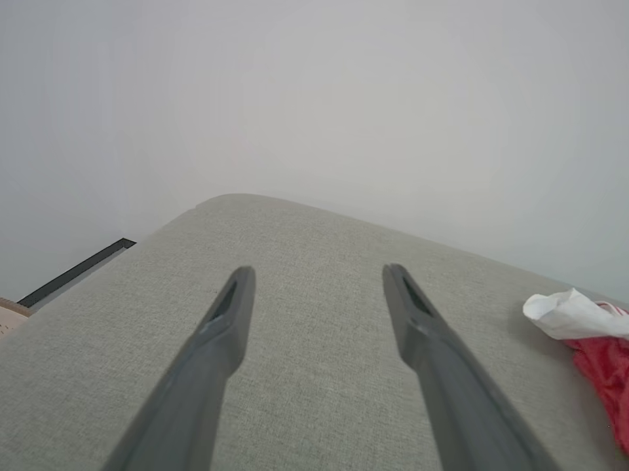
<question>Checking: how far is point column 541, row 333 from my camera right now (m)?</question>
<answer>about 0.315 metres</answer>
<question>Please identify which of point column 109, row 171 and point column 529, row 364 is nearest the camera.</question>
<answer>point column 529, row 364</answer>
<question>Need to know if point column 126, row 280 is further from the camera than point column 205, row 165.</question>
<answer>no</answer>
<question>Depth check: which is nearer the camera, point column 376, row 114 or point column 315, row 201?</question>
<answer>point column 376, row 114</answer>
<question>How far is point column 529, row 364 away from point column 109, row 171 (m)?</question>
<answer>about 0.873 metres</answer>
